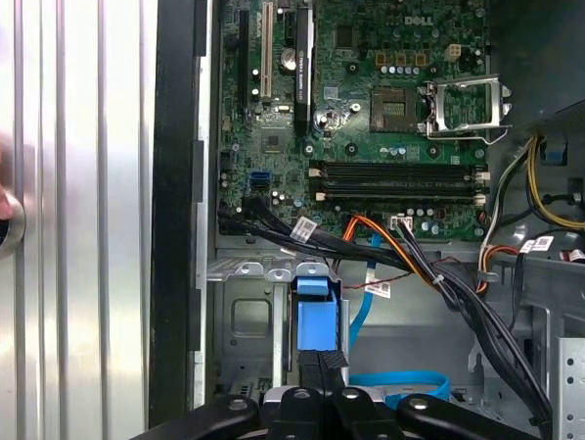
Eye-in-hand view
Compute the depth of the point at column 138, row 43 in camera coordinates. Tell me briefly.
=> 37.0 cm from the camera.
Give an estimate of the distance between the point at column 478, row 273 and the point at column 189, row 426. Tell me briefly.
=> Approximately 30.4 cm.
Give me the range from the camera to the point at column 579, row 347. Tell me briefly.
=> Around 20.7 cm.
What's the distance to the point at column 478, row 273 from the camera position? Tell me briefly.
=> 33.6 cm or so.
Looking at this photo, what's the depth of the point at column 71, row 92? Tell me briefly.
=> It's roughly 36.7 cm from the lens.
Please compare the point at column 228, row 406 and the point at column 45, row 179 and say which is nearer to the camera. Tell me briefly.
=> The point at column 228, row 406 sits closer.
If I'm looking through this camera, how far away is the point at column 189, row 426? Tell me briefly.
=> 9.8 cm.
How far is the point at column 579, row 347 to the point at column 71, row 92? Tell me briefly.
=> Roughly 44.2 cm in a straight line.
